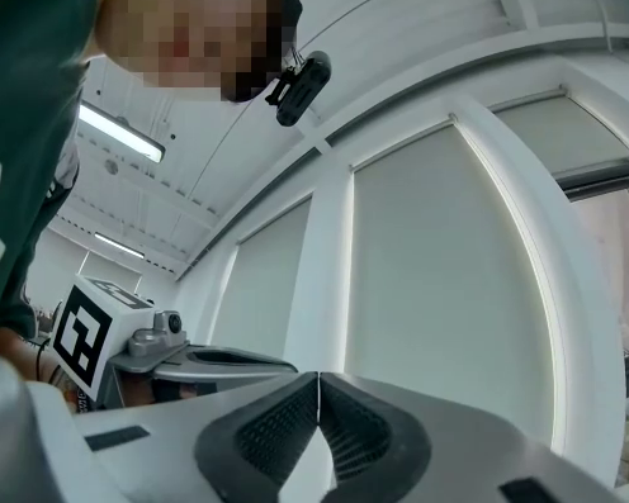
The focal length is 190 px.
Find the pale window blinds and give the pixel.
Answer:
(450, 276)

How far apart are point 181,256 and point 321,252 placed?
10.780 feet

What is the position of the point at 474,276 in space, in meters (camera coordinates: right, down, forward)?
(0.543, 0.073, 0.530)

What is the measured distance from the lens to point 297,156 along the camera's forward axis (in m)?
1.475

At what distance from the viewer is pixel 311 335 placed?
28.80 inches

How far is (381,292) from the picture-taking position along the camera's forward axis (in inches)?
30.40

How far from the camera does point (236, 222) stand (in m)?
2.249

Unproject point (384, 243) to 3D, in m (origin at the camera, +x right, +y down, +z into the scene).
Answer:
(0.331, -0.040, 0.874)

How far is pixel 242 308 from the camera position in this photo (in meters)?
1.459

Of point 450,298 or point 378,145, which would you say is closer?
point 450,298

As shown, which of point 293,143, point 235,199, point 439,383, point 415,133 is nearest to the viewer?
point 439,383

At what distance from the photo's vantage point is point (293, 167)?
1674mm

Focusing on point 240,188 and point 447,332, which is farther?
point 240,188

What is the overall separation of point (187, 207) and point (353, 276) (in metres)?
2.233

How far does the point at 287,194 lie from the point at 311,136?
517mm

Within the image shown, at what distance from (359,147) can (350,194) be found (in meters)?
0.364

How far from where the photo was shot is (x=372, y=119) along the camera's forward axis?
1.183 m

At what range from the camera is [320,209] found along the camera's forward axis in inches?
44.17
